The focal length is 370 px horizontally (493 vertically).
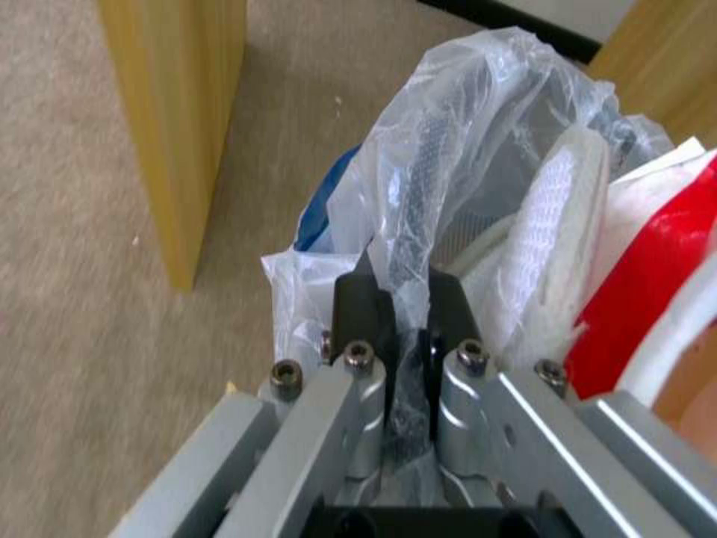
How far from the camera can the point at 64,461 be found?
361mm

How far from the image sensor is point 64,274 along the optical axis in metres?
0.425

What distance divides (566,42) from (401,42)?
1.468 feet

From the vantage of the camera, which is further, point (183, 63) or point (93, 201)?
point (93, 201)

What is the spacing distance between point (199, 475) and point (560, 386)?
82 mm

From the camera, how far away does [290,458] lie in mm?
68

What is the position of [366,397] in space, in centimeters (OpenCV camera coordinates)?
(0.2, 2.3, 9.0)

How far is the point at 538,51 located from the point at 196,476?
16.1 centimetres

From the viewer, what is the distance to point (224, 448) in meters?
0.072

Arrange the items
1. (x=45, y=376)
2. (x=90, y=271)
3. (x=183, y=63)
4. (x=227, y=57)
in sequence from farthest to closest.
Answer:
(x=227, y=57) → (x=90, y=271) → (x=45, y=376) → (x=183, y=63)

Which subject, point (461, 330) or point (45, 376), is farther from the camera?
point (45, 376)

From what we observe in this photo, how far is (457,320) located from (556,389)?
30 millimetres

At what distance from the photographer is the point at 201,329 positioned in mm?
445

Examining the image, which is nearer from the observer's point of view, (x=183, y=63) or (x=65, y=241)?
(x=183, y=63)

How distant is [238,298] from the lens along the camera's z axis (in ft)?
1.553

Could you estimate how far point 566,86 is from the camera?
146 millimetres

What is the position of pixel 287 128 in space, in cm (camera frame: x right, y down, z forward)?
(-11.7, -17.6, 60.3)

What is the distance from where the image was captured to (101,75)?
54.2 centimetres

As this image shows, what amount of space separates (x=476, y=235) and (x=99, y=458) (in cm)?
40.9

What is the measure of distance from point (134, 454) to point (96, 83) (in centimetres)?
41.5

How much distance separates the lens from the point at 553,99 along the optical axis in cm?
14.7

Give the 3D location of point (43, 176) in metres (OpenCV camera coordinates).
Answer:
(-0.402, -0.090, 0.461)

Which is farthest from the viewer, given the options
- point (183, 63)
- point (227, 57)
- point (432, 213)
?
point (227, 57)
